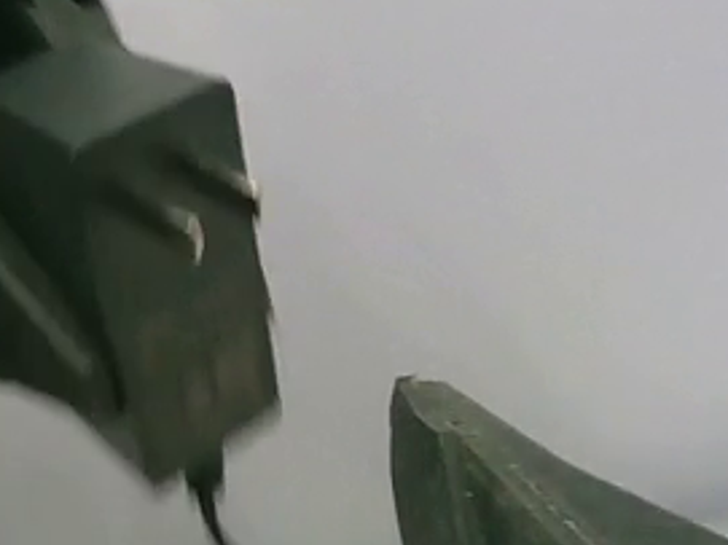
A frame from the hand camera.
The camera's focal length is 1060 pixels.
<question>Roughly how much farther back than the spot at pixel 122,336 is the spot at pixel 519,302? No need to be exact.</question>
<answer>About 0.51 metres</answer>
